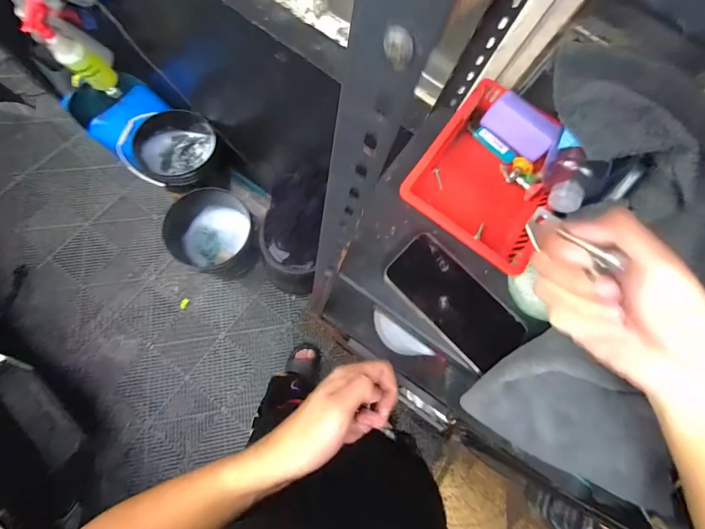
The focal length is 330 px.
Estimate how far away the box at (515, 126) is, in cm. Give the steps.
Endpoints: (489, 107), (554, 150)
Physical size ~ 10.4 cm
Apparent size = sqrt((554 - 489)**2 + (150 - 107)**2) = 78 px
Depth = focal length * physical size / apparent size = 330 * 10.4 / 78 = 44.0 cm
